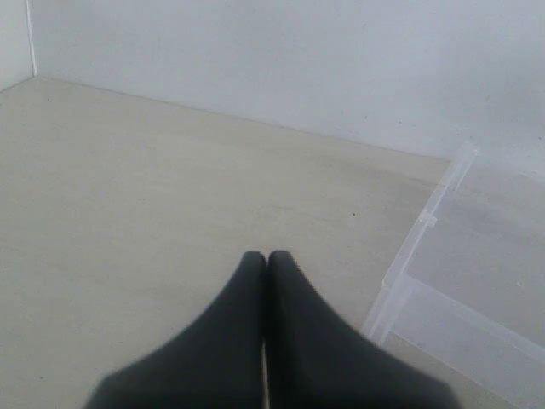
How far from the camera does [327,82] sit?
0.51 m

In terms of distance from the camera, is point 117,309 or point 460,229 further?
point 460,229

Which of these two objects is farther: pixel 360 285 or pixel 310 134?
pixel 310 134

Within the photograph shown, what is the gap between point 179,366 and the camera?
61mm

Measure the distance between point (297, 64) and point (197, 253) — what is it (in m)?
0.28

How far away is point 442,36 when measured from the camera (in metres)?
0.46

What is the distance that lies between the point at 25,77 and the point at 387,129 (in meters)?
0.46

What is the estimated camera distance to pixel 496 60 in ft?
1.53

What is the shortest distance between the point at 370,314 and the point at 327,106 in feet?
0.98

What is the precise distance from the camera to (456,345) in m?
0.28

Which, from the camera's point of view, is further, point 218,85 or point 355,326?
point 218,85

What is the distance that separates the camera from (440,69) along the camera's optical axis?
481mm

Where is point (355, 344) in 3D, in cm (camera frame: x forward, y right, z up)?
(6.9, 1.4, -2.6)

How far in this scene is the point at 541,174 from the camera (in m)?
0.52

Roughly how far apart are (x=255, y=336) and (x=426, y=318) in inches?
9.79

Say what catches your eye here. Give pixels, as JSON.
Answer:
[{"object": "clear box", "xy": [464, 282]}]

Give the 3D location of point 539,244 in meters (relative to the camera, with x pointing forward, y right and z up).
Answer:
(0.395, 0.250, -0.055)

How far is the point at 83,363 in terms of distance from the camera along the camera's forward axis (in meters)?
0.24
